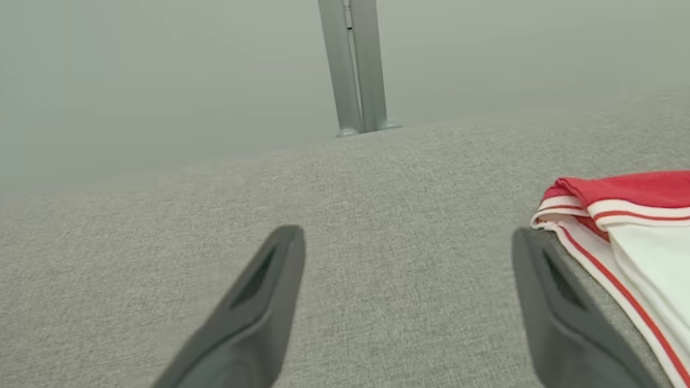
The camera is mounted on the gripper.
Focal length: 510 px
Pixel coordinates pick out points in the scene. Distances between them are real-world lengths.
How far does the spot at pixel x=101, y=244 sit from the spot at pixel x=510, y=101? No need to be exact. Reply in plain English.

The real-world distance between the spot at pixel x=510, y=101 and the spot at pixel x=101, y=244 is approximately 64 centimetres.

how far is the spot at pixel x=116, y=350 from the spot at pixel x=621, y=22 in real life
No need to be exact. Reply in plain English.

The segment joining the spot at pixel x=621, y=22 and the spot at pixel x=116, y=350 has a length of 81 centimetres.

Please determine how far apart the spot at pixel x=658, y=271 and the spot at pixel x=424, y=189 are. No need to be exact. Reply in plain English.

The vector from the spot at pixel x=658, y=271 to the spot at pixel x=424, y=189 has a length of 15 centimetres.

